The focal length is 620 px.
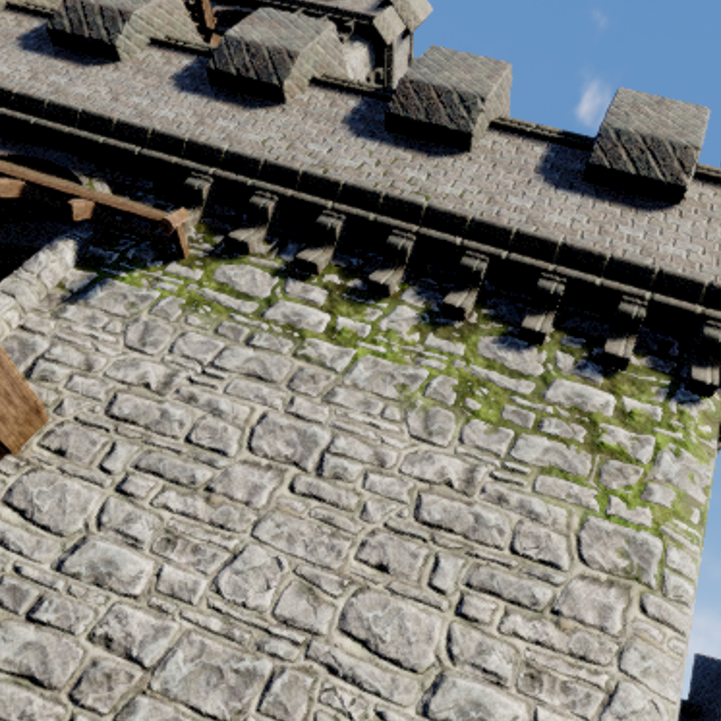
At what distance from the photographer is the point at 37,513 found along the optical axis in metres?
6.02

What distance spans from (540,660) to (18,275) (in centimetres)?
735

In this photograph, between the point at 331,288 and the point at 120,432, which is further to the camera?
the point at 331,288

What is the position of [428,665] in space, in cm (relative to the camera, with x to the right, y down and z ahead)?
(57, 256, 485)

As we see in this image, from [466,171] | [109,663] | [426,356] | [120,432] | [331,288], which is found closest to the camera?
[109,663]

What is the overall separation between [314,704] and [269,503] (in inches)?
76.9

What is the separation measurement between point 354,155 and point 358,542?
583 centimetres

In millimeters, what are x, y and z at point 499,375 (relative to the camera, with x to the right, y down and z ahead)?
(1617, 194, 7059)

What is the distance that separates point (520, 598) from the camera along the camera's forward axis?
206 inches

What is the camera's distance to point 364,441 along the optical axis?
648 centimetres

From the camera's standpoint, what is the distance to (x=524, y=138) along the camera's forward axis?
31.5 feet

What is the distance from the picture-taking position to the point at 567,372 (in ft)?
23.2

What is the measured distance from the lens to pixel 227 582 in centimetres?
545

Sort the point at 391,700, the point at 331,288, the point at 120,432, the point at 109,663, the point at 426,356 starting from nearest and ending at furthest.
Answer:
the point at 391,700
the point at 109,663
the point at 120,432
the point at 426,356
the point at 331,288

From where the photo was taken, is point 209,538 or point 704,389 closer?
point 209,538

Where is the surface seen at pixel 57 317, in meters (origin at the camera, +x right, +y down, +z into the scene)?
(-3.57, -0.45, 7.86)

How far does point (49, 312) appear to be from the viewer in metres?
7.94

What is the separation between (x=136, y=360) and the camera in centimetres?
736

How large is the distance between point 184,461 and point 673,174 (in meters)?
7.17

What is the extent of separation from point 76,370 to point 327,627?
418cm

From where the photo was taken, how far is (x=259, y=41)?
10.5m

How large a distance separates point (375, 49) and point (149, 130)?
16.8 meters
